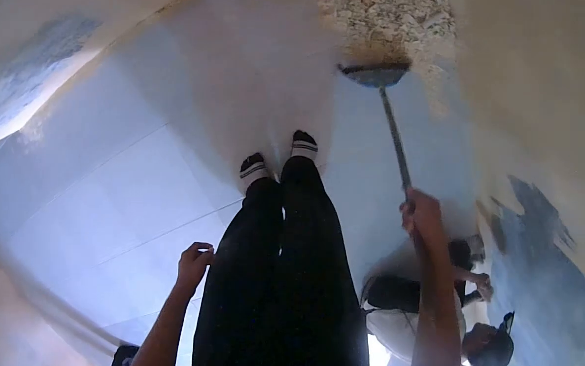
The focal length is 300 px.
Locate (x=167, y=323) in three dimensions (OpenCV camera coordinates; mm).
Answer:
(-237, 261, 487)

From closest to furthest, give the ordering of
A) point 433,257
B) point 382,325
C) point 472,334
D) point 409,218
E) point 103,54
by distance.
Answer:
point 433,257, point 409,218, point 103,54, point 472,334, point 382,325

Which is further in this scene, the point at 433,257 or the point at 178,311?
the point at 178,311

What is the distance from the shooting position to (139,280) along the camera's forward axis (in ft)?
4.488

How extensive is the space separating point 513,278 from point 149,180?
1.727 meters

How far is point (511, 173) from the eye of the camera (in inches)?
37.63

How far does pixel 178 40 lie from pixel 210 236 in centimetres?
81.3

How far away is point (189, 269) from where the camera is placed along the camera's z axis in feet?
1.959

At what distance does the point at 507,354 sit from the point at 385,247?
0.795 m

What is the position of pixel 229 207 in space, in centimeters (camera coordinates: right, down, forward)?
(-26.2, 10.0, 122.7)

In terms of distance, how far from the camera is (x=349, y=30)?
3.086 ft

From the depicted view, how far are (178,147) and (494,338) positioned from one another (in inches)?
62.36

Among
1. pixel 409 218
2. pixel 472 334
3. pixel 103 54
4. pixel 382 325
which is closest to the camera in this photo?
pixel 409 218

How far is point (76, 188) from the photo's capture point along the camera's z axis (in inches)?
48.61

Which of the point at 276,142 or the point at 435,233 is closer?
the point at 435,233

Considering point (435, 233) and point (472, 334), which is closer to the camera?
point (435, 233)

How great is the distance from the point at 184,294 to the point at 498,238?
4.444 ft

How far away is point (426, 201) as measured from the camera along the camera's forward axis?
0.506 m

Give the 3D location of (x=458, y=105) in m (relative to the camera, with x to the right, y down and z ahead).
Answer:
(0.693, -0.336, 1.103)

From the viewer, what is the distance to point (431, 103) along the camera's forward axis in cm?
116.2

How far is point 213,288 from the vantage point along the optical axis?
0.718 m

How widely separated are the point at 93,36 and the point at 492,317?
2.441 meters

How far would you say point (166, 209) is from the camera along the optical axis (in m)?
1.238
